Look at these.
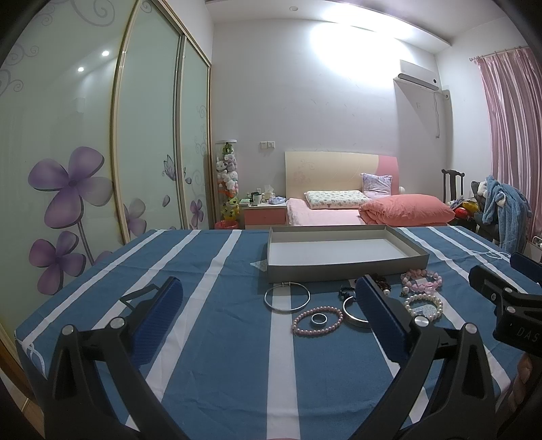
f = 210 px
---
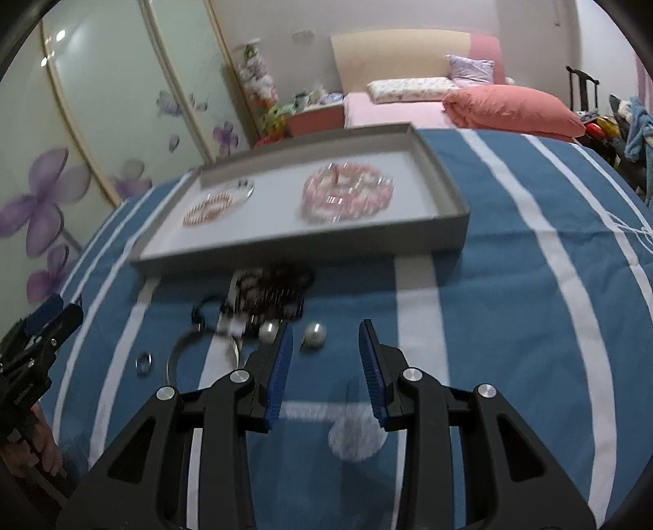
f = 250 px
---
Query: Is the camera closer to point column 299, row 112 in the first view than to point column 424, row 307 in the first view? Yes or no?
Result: No
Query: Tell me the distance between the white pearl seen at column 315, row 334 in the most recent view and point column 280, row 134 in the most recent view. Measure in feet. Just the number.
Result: 7.0
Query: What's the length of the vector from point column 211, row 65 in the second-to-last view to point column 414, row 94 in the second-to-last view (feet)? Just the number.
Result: 9.4
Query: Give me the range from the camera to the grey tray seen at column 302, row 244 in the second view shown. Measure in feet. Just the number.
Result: 0.6
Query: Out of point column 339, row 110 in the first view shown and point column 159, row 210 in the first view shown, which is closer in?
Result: point column 159, row 210 in the first view shown
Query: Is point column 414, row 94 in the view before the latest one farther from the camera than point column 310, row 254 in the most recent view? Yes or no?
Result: Yes
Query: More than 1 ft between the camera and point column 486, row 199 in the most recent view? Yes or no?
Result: No
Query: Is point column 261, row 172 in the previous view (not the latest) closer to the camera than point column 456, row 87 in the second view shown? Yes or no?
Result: No
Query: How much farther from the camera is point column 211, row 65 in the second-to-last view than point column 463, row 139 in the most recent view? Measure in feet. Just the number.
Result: 5.8
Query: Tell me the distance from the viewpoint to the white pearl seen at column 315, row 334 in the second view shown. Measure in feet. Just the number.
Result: 0.5
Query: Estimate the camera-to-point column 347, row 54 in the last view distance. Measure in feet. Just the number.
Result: 4.9
